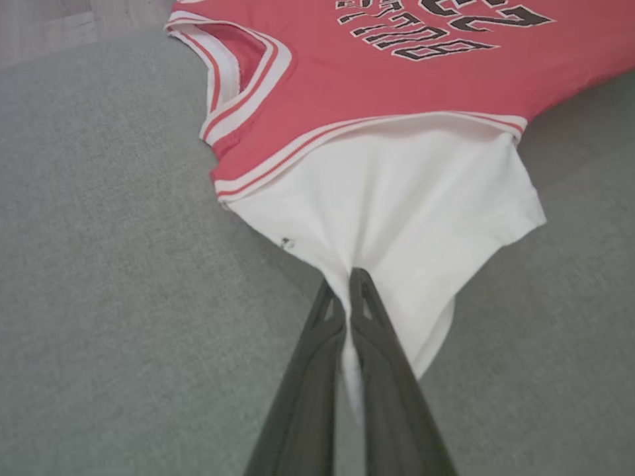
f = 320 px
1. Give the 3D distance separating the point at 364,30 and the point at 392,207. Use m.
0.181 m.
2. Determine the distance from the point at 207,110 to the point at 157,106. Use m.
0.035 m.
3. Taking the point at 392,207 as the closer one, how much farther is the point at 324,135, in m?
0.035 m.
4. For this photo, is the point at 158,341 or the point at 364,30 closer to the camera?
The point at 158,341.
5. For this image, is the point at 207,110 less than 0.16 m away from the camera? Write 1 for yes and 0 for no.
0
